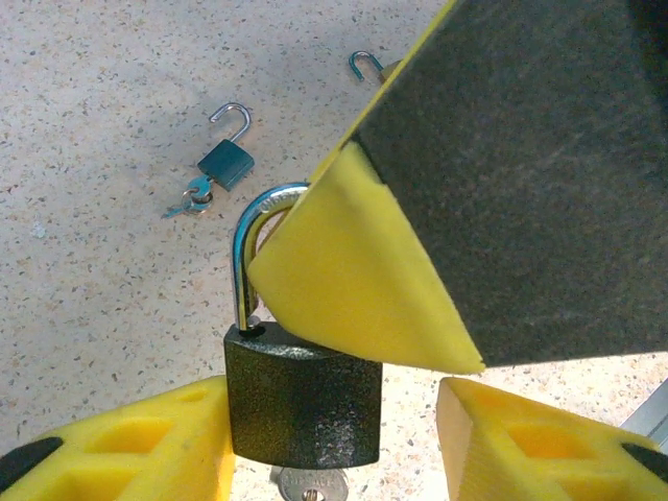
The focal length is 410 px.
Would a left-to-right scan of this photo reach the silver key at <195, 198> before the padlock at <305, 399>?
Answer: yes
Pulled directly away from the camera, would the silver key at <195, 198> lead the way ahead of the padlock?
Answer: yes
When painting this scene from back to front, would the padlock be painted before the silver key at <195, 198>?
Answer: no
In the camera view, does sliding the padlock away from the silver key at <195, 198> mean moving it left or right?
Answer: right
